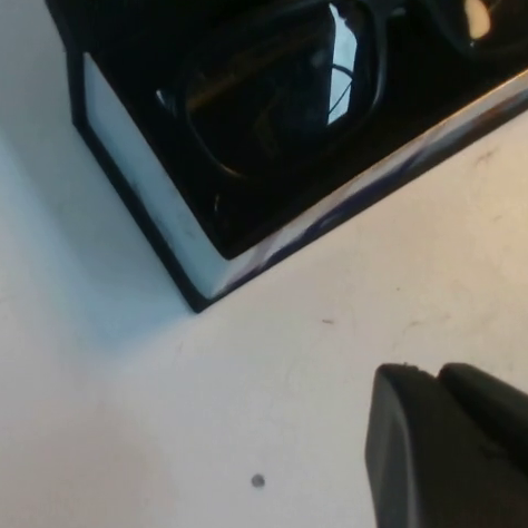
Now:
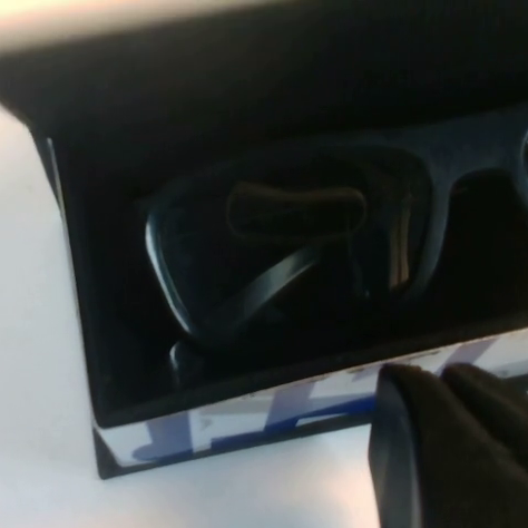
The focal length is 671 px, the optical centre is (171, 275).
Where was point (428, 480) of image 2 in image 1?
on the gripper
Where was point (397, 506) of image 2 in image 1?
on the gripper
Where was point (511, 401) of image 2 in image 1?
on the gripper
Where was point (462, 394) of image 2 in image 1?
on the gripper
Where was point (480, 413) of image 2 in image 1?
on the gripper
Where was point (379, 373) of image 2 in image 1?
on the gripper
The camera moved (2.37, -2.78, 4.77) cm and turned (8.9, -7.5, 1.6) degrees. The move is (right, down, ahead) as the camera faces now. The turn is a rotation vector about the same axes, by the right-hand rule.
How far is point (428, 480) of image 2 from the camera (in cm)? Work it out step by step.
Match in image 1: it moves with the camera, so can't triangulate
Depth ≈ 7.7 cm
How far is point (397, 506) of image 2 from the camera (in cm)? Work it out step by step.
Match in image 1: it moves with the camera, so can't triangulate
Depth ≈ 10.0 cm
